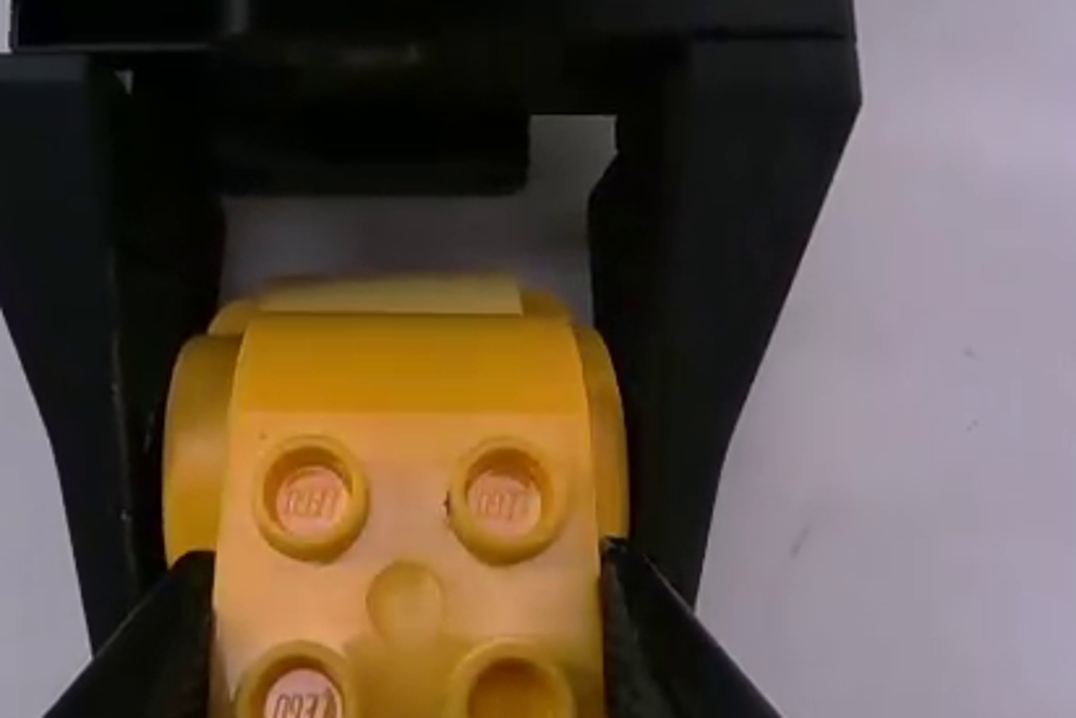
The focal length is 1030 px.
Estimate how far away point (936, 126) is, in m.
0.184
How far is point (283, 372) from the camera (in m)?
0.096
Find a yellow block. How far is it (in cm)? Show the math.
Location: (398, 460)
Endpoints: (218, 562), (596, 562)
Size in pixels = 596 − 218 = 378 px
True size ≈ 3.2 cm
Depth = focal length × true size / size in pixels = 1030 × 3.2 / 378 = 8.7 cm
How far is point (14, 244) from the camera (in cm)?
10.9
